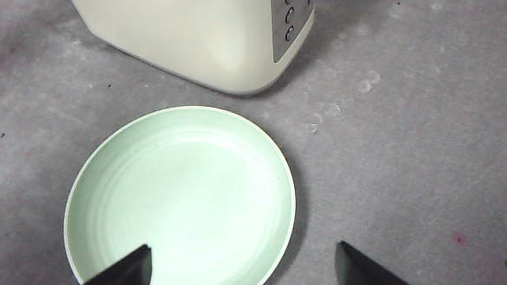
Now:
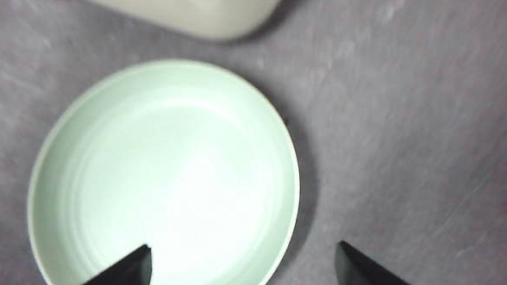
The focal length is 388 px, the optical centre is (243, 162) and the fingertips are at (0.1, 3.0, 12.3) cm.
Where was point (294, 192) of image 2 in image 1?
[291, 213]
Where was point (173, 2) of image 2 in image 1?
[202, 61]
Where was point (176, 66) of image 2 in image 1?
[199, 109]
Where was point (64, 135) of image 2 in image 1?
[101, 157]
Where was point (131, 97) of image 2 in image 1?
[160, 131]
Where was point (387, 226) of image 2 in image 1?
[363, 248]
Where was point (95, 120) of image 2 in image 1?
[128, 147]
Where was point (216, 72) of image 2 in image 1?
[232, 117]
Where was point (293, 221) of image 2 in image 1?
[288, 236]
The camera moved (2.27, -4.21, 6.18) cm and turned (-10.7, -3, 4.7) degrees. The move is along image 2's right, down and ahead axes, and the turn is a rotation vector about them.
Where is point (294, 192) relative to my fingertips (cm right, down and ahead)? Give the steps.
Same point in image 1: (291, 213)
Lens distortion: small
Without the rotation = (291, 213) rotated by (10.7, 3, -4.7) degrees = (313, 135)
Parallax in y = 135 - 192 = -57 px
Pixels from centre = 135 - 162 = -27 px
Depth = (focal length * move down - pixels from centre * move ahead) / parallax = (388 * (-4.21) - (-27) * 6.18) / (-57) = (-1633.48 - (-166.86)) / (-57) = -1466.62 / (-57) = 25.7 cm
Right of the camera = (x - centre x) * depth / focal length = (294 - 243) * 25.7 / 388 = 3.4 cm
Down from the camera = (y - centre y) * depth / focal length = (192 - 162) * 25.7 / 388 = 2.0 cm
From the fingertips = (right, down, depth) - fingertips = (3.4, 2.0, 25.7) - (0.1, 3.0, 12.3) = (3.3, -1.0, 13.4) cm
If I closed now, would that point be between the fingertips? no
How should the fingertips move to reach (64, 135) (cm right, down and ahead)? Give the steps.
Same point in image 1: (101, 157)
Lens distortion: small
Without the rotation = (101, 157) rotated by (10.7, 3, -4.7) degrees = (119, 95)
Parallax in x = 119 - 64 = 55 px
Pixels from centre = 119 - 243 = -124 px
Depth = (focal length * move right - pixels from centre * move ahead) / parallax = (388 * 2.27 - (-124) * 6.18) / 55 = (880.76 - (-766.32)) / 55 = 1647.08 / 55 = 29.9 cm
Right of the camera = (x - centre x) * depth / focal length = (64 - 243) * 29.9 / 388 = -13.8 cm
Down from the camera = (y - centre y) * depth / focal length = (135 - 162) * 29.9 / 388 = -2.1 cm
From the fingertips = (right, down, depth) - fingertips = (-13.8, -2.1, 29.9) - (0.1, 3.0, 12.3) = (-13.9, -5.1, 17.6) cm
If I closed now, would that point be between the fingertips? no
